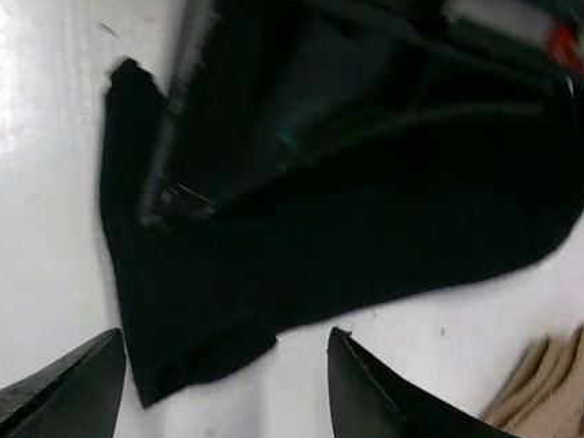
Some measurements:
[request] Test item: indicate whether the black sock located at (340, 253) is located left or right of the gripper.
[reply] Right.
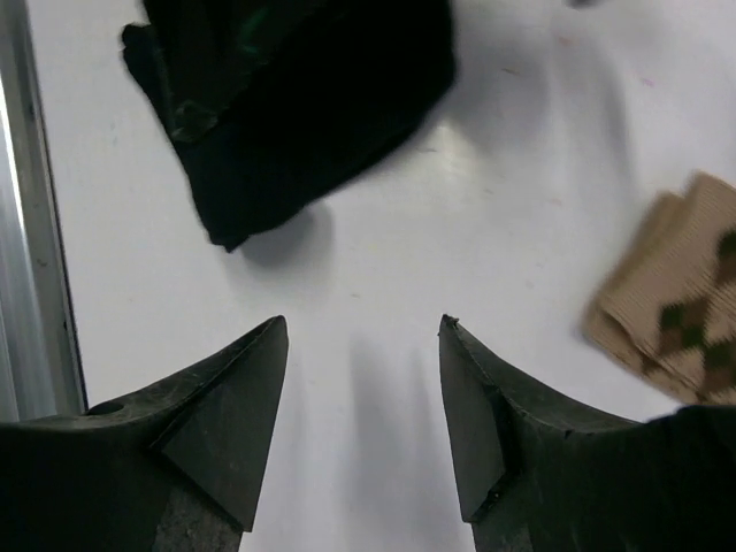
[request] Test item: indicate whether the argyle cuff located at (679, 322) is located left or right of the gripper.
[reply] Right.
